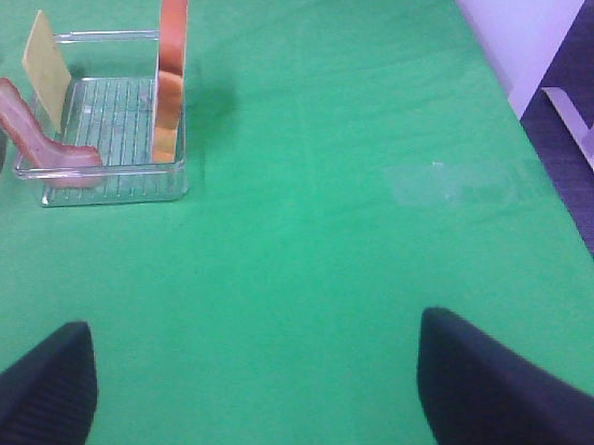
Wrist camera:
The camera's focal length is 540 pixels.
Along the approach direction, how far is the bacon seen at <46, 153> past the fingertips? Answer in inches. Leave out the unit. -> 13.3
